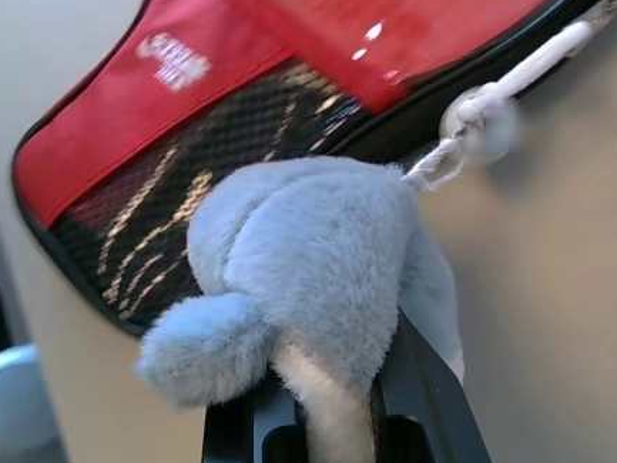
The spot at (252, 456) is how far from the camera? 8.3 cm.
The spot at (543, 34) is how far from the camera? 19.0 cm.
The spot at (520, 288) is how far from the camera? 19.0 cm.
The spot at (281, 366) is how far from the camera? 9.4 cm.
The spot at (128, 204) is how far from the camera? 22.7 cm.
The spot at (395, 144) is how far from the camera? 20.5 cm.
